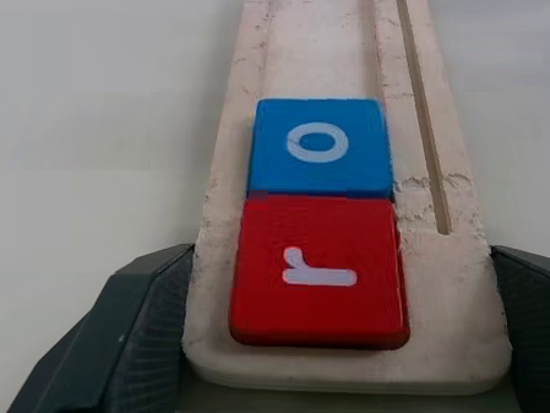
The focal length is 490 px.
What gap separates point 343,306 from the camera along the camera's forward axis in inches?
3.35

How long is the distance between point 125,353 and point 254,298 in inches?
1.09

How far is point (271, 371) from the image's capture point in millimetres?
84

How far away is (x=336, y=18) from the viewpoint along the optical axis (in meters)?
0.16

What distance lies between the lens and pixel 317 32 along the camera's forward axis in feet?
0.50

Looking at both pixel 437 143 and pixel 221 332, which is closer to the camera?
pixel 221 332

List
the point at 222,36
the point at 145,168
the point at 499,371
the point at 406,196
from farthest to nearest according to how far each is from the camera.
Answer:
the point at 222,36, the point at 145,168, the point at 406,196, the point at 499,371

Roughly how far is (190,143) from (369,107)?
0.05m

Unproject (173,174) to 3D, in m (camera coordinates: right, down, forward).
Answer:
(-0.027, -0.008, 0.134)

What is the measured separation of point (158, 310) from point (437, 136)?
3.15 inches

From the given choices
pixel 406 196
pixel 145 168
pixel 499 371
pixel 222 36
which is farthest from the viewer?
pixel 222 36

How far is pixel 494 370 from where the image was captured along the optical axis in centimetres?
8.2

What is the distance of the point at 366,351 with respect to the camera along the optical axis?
86 millimetres

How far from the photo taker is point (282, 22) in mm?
157

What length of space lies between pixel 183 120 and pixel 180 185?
26 millimetres

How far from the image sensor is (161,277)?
0.254ft

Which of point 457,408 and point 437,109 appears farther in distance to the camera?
point 437,109

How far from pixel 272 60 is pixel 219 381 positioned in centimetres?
9.5

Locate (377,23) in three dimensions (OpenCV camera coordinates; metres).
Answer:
(0.032, -0.057, 0.153)

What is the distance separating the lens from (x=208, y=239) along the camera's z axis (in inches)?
4.05

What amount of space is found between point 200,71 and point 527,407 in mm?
135

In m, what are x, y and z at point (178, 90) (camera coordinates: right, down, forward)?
(-0.030, -0.037, 0.158)
